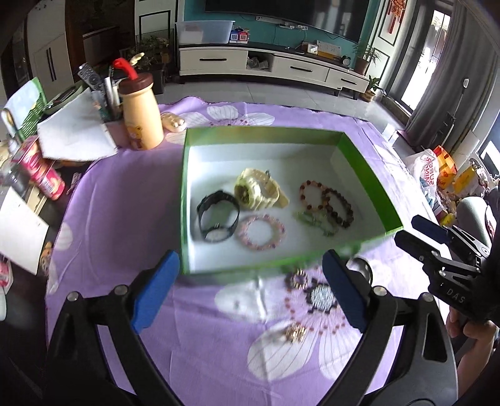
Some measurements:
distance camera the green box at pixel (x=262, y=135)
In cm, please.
approximately 29.3 centimeters
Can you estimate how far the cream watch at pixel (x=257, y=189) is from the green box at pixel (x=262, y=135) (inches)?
approximately 3.9 inches
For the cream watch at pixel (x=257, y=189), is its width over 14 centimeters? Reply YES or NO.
NO
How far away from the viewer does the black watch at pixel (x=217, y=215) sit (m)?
approximately 0.260 meters
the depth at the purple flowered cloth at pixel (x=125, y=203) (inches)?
approximately 9.8 inches
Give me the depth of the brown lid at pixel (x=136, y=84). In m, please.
approximately 0.225 meters
